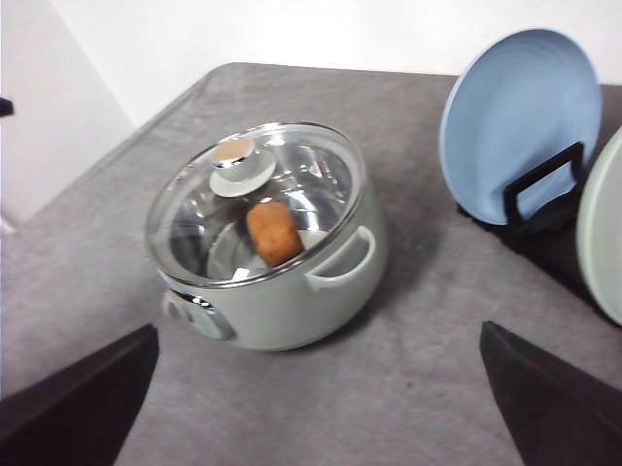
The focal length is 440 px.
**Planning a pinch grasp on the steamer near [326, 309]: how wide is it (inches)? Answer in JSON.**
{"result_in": 8.8}

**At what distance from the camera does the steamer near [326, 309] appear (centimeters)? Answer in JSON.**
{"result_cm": 41.3}

